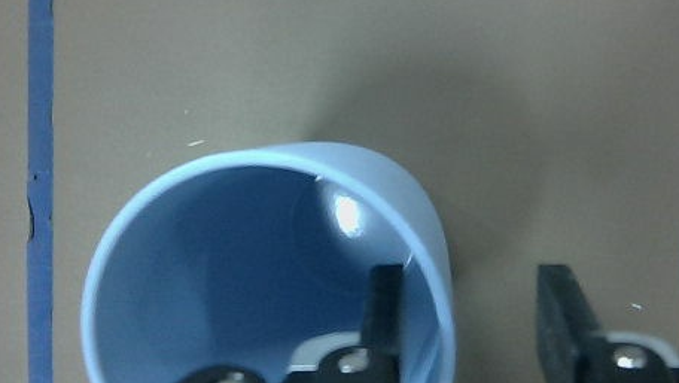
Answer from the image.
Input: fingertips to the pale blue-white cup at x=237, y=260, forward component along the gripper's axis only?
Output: 5.0 centimeters.
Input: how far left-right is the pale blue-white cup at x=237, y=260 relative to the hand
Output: Left by 6.9 centimeters.
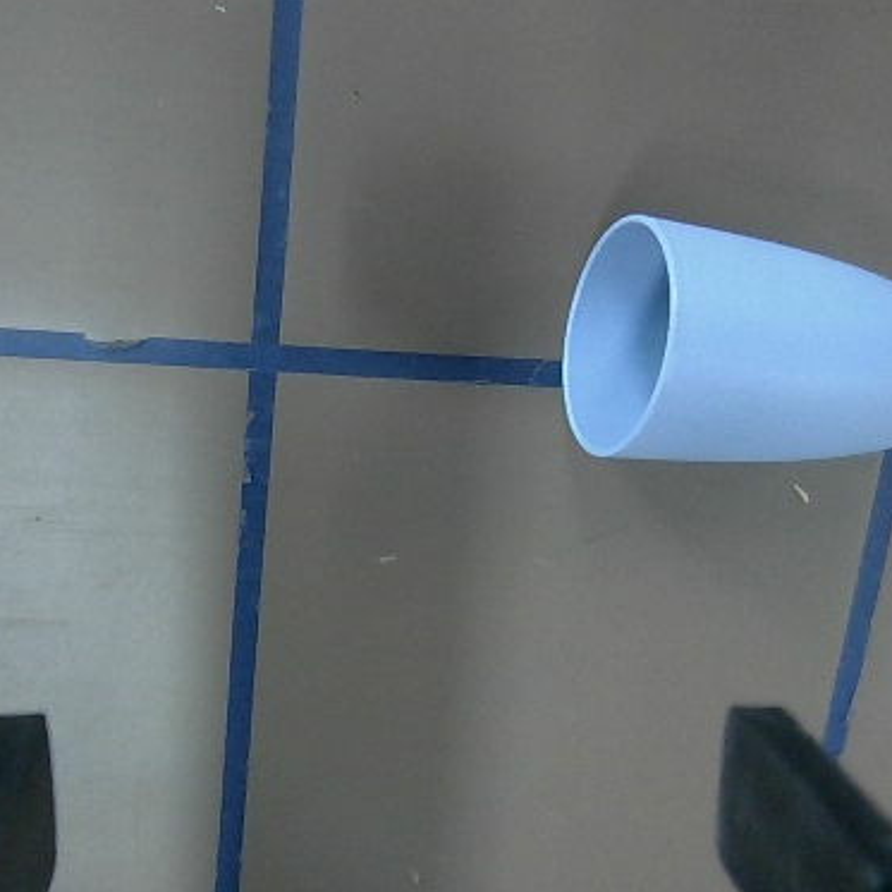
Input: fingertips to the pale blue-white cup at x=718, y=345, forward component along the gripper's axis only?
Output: 18.2 centimeters.
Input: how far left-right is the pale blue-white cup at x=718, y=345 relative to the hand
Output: Right by 10.6 centimeters.
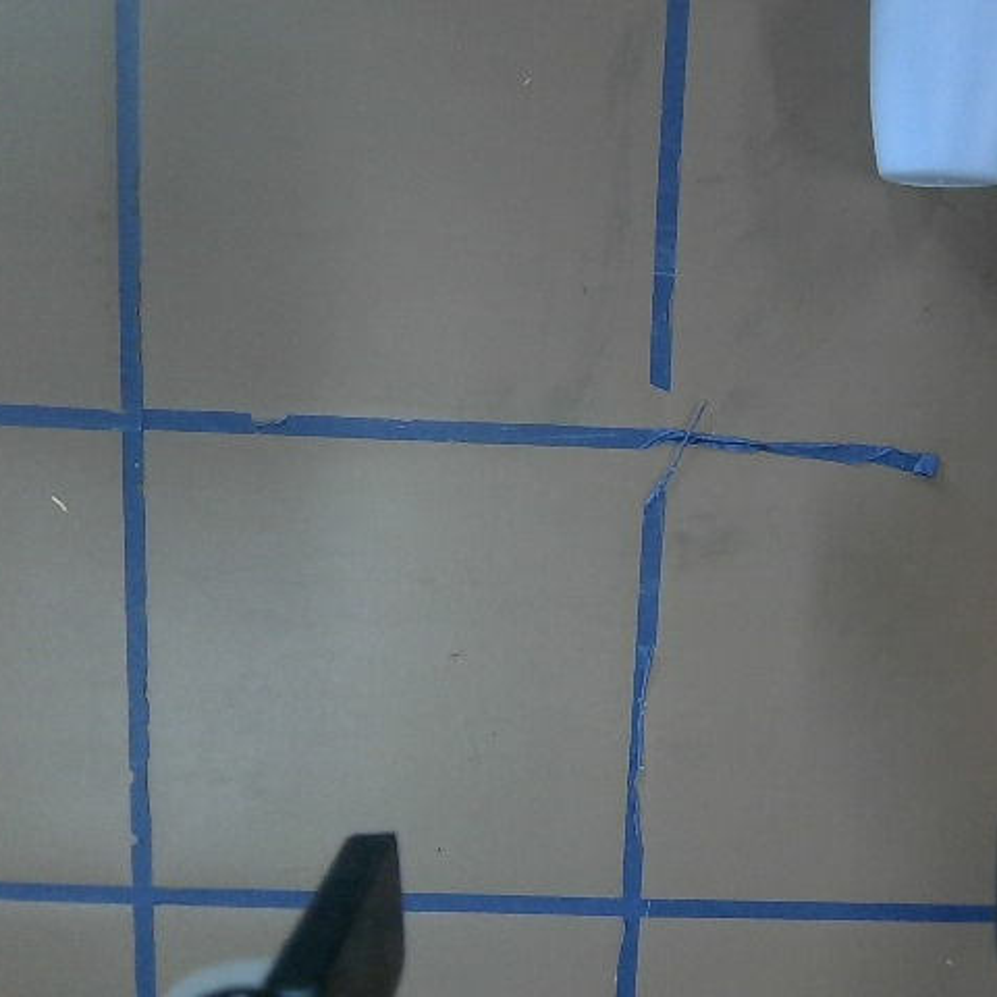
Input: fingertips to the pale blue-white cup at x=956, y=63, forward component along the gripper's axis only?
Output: 24.0 centimeters.
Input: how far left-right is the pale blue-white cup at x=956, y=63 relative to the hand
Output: Right by 11.7 centimeters.
